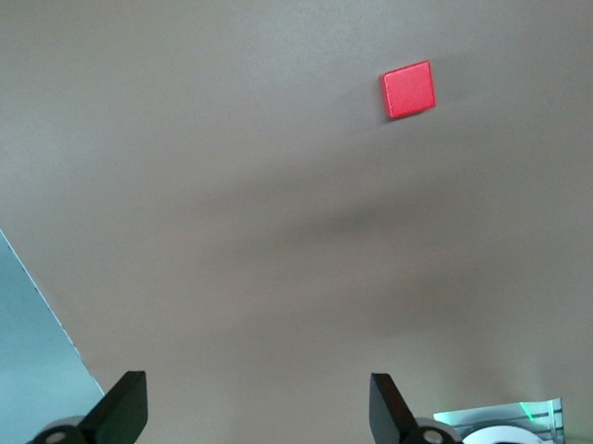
Test item: indicate whether the red block is located left or right of the gripper. Reply in plain English. Answer: From what I can see, right.
How far ahead, along the approach direction, is the red block from the gripper fingers? Reply in plain English. Answer: 10.2 inches or so.
In the wrist camera, up or down from the end effector centerline, how far is the red block? Reply in plain English. Answer: Nudge it 8.1 inches up.
